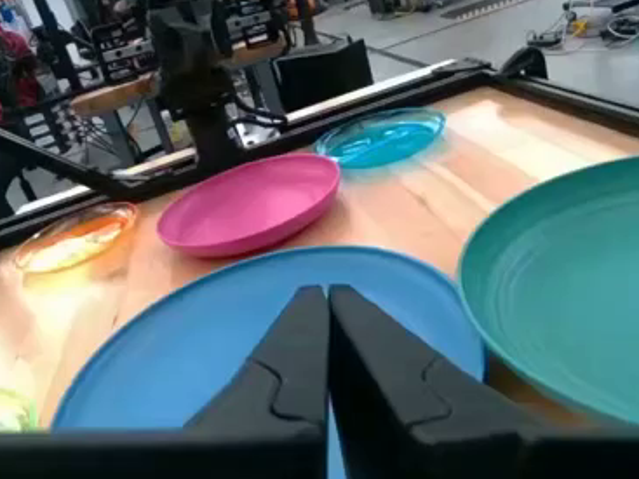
If I'm looking through this camera, how far away is the spot at x=605, y=30?
A. 3.714 meters B. 1.776 meters
A. 3.714 meters
How far is the spot at x=385, y=429 away from the spot at x=605, y=30?
A. 4.280 meters B. 7.872 meters
A. 4.280 meters
what is distance between the spot at x=42, y=474 and the spot at x=504, y=380
A. 0.137 meters B. 0.063 meters C. 0.298 meters D. 0.029 meters
C. 0.298 meters
